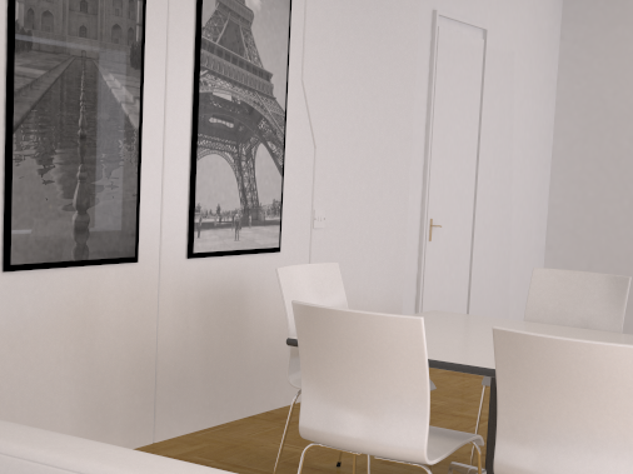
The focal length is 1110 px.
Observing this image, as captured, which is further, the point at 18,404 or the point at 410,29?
the point at 410,29

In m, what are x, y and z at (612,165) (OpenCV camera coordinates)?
(2.54, -0.61, 9.50)

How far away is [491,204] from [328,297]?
4.19 metres

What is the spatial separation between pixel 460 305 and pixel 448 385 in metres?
1.46

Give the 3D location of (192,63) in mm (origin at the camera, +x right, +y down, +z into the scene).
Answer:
(-589, -822, 5311)

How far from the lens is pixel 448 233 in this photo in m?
8.11

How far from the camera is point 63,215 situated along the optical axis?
466 cm

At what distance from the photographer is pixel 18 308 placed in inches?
177

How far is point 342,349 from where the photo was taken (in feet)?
11.4

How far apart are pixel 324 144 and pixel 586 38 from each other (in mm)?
4145

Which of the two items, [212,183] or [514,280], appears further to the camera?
[514,280]

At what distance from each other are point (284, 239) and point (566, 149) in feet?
14.5

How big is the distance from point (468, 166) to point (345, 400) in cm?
501

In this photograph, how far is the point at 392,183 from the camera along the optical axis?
7049 millimetres

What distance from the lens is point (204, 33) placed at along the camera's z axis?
17.5ft

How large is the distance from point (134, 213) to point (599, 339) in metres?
2.11

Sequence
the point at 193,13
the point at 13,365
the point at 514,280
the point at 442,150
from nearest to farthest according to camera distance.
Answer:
the point at 13,365
the point at 193,13
the point at 442,150
the point at 514,280

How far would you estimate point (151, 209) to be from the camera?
515 centimetres

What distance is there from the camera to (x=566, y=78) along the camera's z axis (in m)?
9.70

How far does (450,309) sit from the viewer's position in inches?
325

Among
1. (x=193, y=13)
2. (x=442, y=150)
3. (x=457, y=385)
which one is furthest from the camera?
(x=442, y=150)

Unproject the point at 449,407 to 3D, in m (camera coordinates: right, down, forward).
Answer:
(0.77, 0.99, 6.39)

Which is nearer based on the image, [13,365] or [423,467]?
[423,467]
